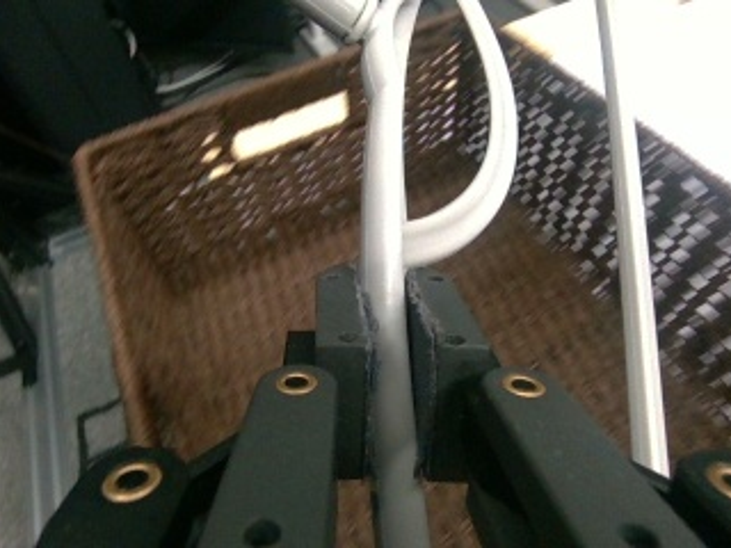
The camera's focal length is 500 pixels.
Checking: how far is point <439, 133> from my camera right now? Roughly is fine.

39 centimetres

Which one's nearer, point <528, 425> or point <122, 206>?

Point <528, 425>

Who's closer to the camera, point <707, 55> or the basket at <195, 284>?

The basket at <195, 284>

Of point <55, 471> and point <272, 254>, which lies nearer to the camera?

Point <272, 254>

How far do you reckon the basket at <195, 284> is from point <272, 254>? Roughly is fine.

6 centimetres

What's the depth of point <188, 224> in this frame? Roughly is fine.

34 centimetres

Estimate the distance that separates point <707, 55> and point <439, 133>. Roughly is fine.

28 centimetres

